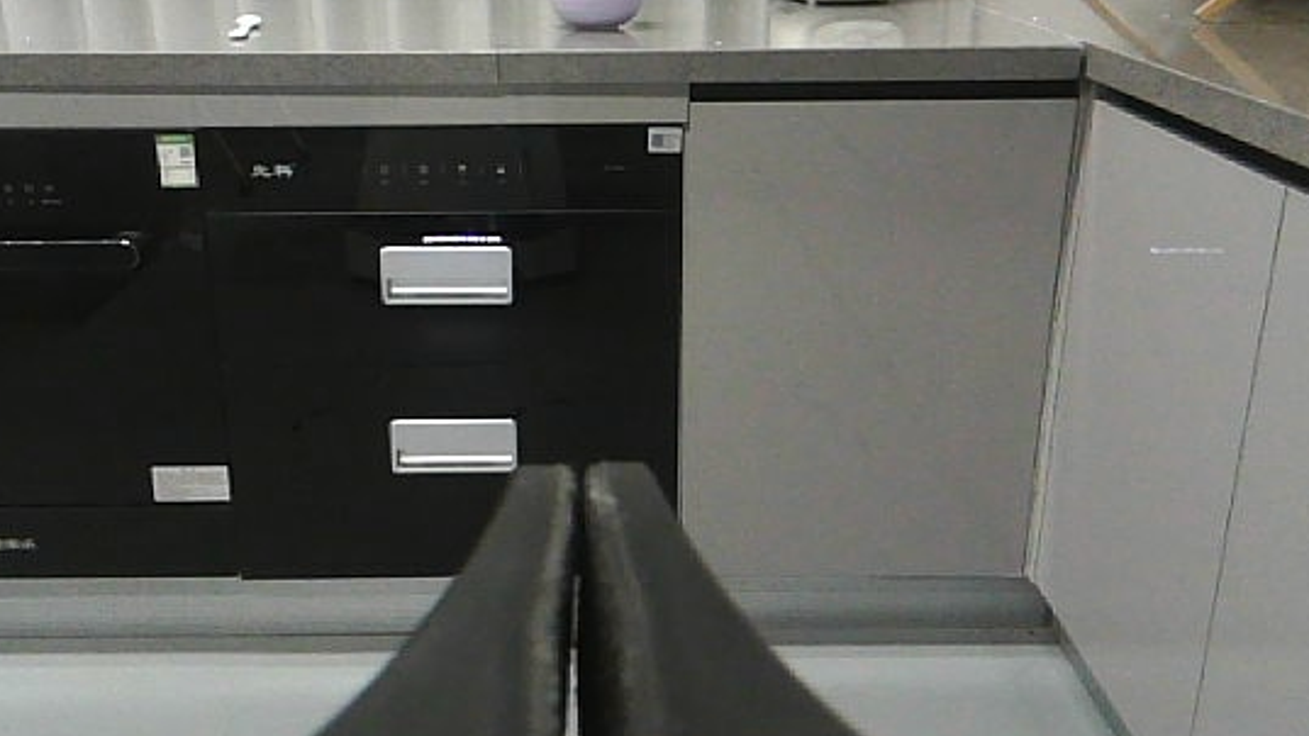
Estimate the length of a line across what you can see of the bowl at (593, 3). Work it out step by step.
Actual span ≈ 10.8 cm
Endpoints: (554, 3), (639, 3)
Span in pixels = 639 - 554 = 85 px
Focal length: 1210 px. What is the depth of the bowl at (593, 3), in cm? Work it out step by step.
Distance from the camera = focal length · actual span / span in pixels = 1210 · 10.8 / 85 = 153.7 cm
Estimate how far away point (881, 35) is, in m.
1.497
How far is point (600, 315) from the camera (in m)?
1.509
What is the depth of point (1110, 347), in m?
1.352
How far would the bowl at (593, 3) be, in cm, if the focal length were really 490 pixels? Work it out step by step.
Distance from the camera = focal length · actual span / span in pixels = 490 · 10.8 / 85 = 62.3 cm
